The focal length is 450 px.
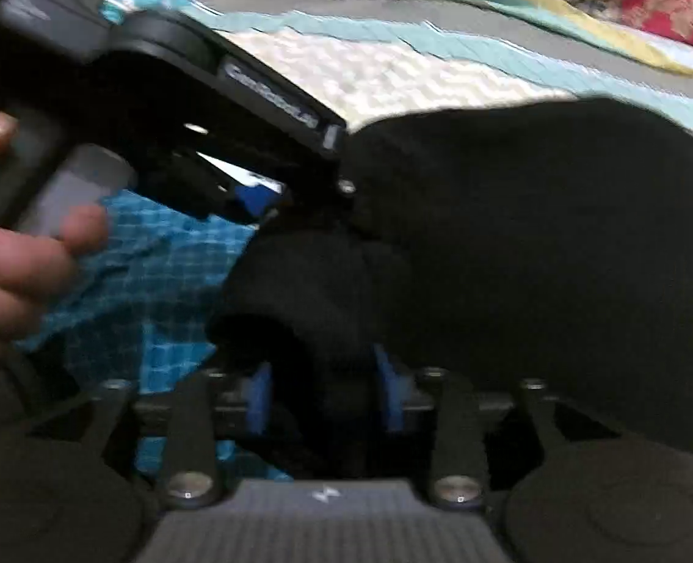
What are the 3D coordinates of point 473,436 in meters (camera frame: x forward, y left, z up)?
(0.072, -0.022, -0.027)

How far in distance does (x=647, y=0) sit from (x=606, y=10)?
2.74 inches

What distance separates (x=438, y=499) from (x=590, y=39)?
60.5 cm

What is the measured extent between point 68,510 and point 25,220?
10.5 cm

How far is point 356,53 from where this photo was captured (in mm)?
448

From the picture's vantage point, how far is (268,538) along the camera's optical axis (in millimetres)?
49

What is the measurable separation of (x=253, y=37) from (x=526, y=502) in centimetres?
59.7

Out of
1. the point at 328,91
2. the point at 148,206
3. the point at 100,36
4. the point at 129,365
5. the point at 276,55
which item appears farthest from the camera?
the point at 276,55

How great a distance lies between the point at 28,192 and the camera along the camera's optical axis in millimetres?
111

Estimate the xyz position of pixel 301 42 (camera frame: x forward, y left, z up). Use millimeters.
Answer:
(490, 51, 286)

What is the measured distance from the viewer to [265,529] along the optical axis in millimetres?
51

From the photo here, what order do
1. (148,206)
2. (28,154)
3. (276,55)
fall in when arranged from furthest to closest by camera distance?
(276,55), (148,206), (28,154)

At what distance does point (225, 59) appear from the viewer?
94 mm

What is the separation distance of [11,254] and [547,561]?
14.0cm

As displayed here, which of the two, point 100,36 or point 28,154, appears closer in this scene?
point 100,36

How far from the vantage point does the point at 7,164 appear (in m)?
0.103

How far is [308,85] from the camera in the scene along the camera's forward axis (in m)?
0.390

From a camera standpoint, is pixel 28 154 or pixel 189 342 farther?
pixel 189 342

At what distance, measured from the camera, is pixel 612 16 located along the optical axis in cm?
48.6

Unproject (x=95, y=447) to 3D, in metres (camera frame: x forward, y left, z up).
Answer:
(0.063, 0.041, -0.028)

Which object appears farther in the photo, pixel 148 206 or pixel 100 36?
pixel 148 206

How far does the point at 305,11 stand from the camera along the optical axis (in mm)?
594

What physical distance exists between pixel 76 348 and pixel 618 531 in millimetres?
231
